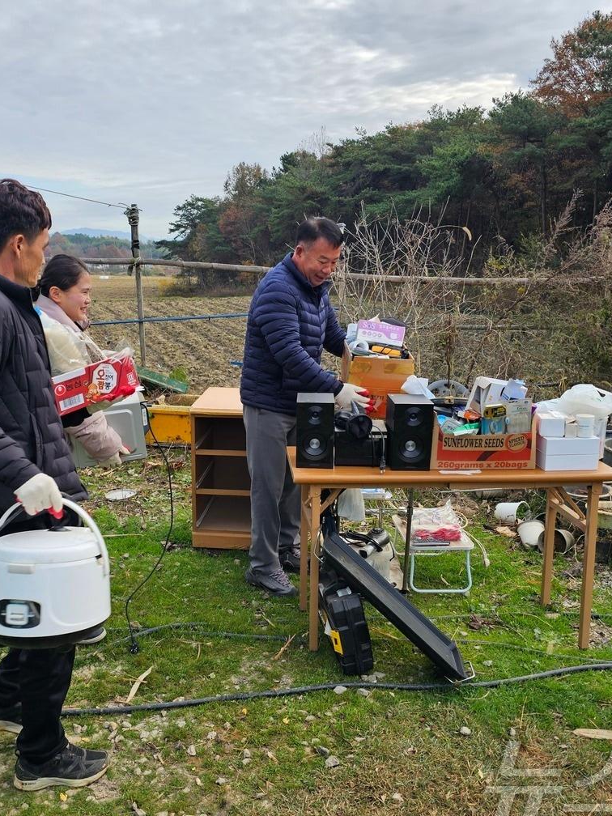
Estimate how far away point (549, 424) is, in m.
3.012
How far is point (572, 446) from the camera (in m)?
3.012
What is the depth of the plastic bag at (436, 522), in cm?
386.5
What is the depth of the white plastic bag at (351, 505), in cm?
418.2
